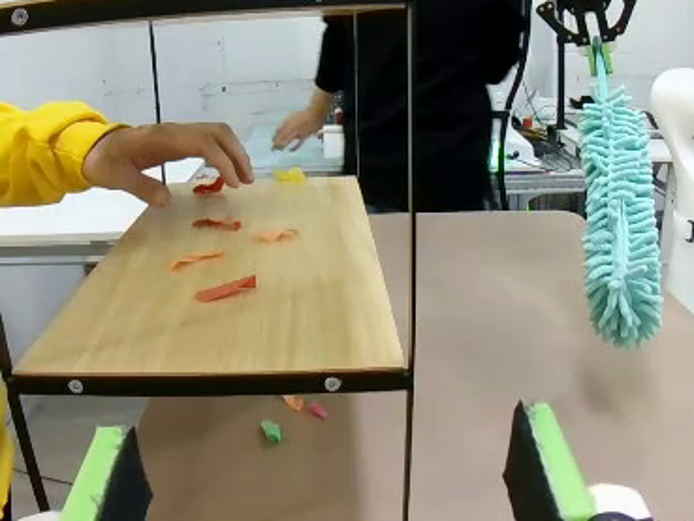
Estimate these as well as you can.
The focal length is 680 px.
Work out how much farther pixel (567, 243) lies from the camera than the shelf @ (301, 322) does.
58.6 cm

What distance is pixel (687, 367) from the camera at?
61.0 cm

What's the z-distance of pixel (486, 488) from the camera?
46.6 cm

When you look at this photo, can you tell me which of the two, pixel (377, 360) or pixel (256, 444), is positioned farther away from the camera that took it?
Pixel (256, 444)

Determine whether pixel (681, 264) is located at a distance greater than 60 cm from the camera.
Yes

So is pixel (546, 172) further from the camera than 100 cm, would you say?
Yes

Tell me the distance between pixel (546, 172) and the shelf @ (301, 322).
177.2 cm

